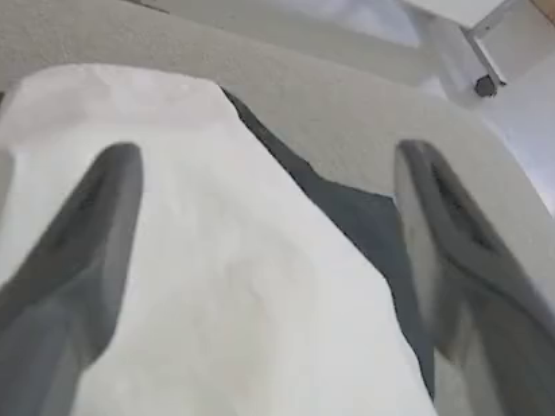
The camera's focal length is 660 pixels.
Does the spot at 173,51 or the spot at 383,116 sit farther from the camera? The spot at 383,116.
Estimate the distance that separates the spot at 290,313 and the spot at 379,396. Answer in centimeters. 4.2 centimetres.
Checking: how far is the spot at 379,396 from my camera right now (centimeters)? 23.2 centimetres.
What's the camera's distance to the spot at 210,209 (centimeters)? 23.5 centimetres.
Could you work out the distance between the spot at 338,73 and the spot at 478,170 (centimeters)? 16.8 centimetres.
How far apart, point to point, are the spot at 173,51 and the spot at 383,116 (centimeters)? 21.5 centimetres.
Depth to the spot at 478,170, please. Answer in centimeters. 62.0 centimetres.
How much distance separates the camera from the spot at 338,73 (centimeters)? 55.6 centimetres.
